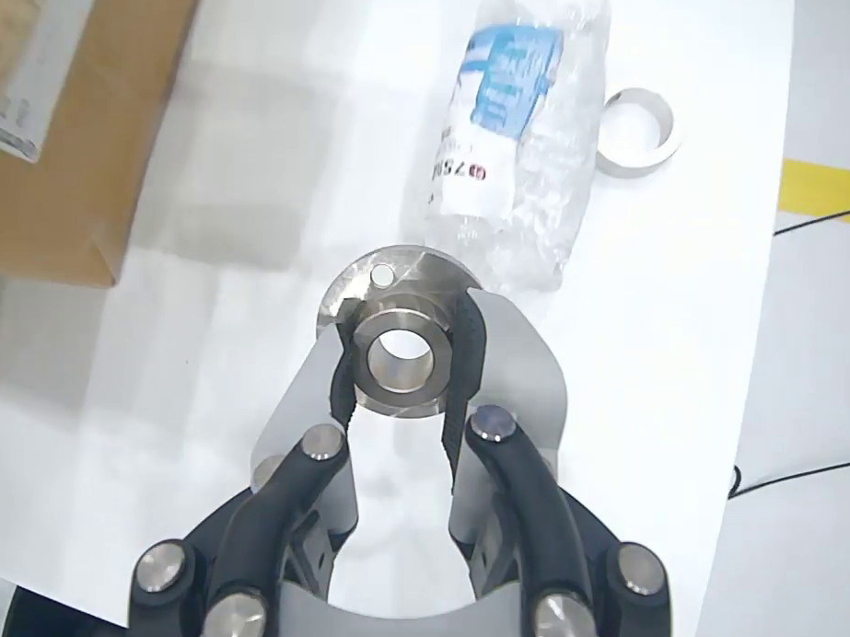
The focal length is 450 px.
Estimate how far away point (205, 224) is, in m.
0.267
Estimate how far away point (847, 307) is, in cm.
76.4
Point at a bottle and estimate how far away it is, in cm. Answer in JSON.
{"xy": [517, 154], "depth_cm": 20.2}
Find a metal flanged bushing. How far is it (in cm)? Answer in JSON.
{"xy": [401, 293], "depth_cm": 12.3}
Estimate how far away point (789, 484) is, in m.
0.751
